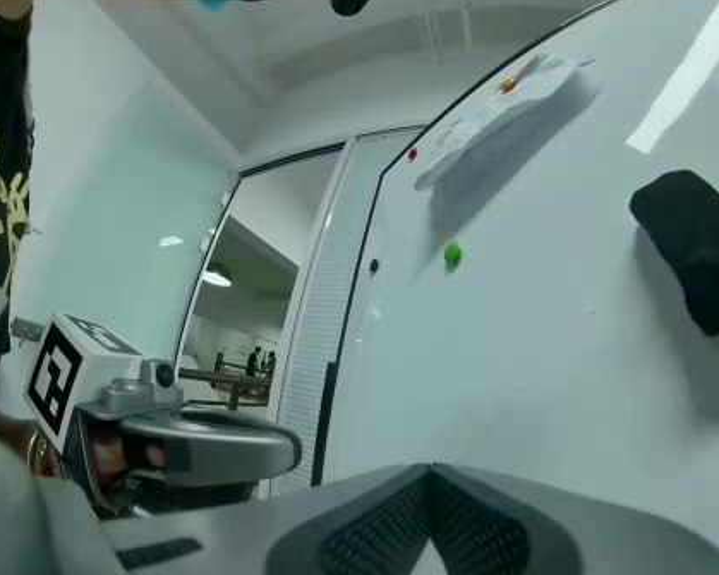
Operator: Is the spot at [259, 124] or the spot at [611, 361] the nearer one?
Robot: It looks like the spot at [611, 361] is nearer.
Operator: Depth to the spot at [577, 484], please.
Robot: 3.5 inches or so.
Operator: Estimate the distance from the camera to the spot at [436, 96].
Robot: The camera is 49.4 inches from the spot at [436, 96].
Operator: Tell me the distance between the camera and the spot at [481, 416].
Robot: The camera is 7.1 inches from the spot at [481, 416].
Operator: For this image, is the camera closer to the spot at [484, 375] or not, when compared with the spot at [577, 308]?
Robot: Nope.
